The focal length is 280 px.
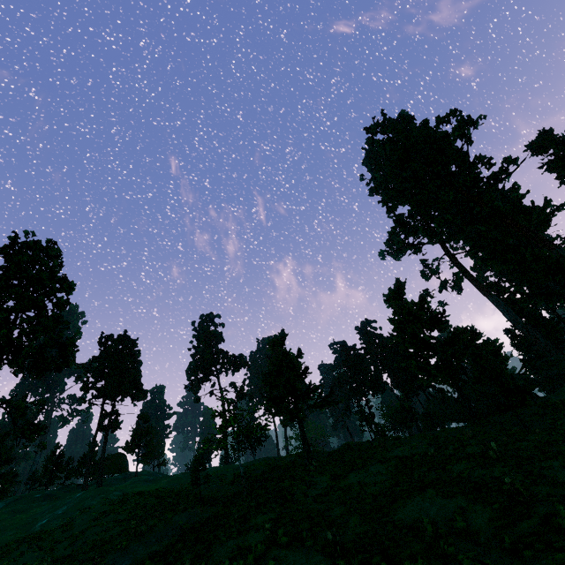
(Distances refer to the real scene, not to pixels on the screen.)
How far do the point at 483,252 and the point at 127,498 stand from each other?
64869 millimetres

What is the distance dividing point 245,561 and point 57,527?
2554 centimetres

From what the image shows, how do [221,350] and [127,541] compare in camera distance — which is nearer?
[127,541]

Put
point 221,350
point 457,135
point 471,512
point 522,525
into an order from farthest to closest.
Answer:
point 221,350
point 457,135
point 471,512
point 522,525

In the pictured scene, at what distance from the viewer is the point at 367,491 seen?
14180 millimetres

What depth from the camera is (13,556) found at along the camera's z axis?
20.9 meters

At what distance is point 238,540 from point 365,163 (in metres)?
76.3

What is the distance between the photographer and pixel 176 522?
714 inches

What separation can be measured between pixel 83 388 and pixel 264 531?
4444 centimetres

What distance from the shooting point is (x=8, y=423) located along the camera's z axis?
7600 cm

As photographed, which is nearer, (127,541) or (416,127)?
(127,541)

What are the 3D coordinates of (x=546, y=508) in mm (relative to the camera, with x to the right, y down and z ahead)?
(8752, 7492, 9383)

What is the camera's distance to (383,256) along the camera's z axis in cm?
6381

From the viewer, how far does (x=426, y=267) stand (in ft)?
185

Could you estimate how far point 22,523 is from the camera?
28453mm

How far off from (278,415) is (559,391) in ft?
93.2

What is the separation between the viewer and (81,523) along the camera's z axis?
2456 centimetres

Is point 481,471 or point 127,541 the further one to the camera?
point 127,541

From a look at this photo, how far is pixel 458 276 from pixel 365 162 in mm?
36612

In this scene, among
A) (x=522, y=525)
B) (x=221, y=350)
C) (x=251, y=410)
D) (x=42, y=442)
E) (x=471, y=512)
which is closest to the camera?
(x=522, y=525)

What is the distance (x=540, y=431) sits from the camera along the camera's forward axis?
17219 mm

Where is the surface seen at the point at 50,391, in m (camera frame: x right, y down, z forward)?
(-62.86, 29.57, 76.62)

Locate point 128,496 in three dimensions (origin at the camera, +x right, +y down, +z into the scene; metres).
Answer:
(-15.76, 21.91, 28.91)
